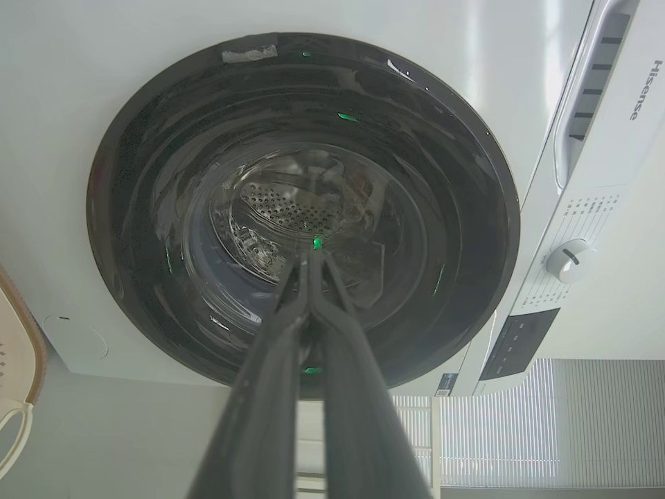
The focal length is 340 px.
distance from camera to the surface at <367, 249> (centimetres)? 46.6 centimetres
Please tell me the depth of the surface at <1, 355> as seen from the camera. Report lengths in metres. 0.399 metres
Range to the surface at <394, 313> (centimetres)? 47.7 centimetres
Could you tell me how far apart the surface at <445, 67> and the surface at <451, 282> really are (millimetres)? 242 millimetres
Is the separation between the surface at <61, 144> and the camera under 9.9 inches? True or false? False
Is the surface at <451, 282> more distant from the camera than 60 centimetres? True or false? False
